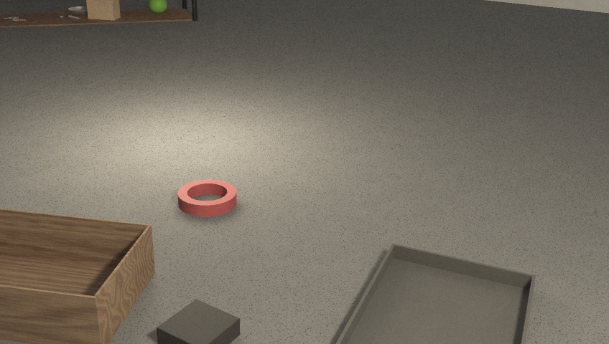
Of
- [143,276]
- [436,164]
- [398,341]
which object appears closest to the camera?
[398,341]

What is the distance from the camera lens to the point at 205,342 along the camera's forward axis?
84.8 cm

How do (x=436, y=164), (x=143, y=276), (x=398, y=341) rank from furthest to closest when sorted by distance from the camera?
(x=436, y=164)
(x=143, y=276)
(x=398, y=341)

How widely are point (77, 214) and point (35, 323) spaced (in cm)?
37.1

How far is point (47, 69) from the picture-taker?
80.87 inches

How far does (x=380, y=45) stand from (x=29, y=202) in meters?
1.575

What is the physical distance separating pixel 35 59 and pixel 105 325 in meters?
1.545

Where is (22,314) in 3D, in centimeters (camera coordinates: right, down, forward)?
(-36.9, 18.6, 86.0)

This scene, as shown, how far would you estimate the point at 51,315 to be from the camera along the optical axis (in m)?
0.854

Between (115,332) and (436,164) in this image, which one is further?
(436,164)

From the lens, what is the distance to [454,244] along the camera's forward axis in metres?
1.155

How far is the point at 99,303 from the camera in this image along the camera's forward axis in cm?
84.4

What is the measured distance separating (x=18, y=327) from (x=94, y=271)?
0.582 feet

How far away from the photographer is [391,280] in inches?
40.89

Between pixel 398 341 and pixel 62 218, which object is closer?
pixel 398 341

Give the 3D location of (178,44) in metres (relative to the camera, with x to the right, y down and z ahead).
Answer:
(-0.460, -0.465, 2.400)

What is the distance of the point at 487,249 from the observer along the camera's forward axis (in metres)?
1.140

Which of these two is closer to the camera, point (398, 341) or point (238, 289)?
point (398, 341)

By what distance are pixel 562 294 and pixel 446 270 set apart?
18.0cm

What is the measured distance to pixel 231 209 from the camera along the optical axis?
4.077 feet

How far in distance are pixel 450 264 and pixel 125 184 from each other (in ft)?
2.188

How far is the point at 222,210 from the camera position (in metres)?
1.224

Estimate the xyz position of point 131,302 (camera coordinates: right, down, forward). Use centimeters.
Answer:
(-25.1, 18.9, 95.5)
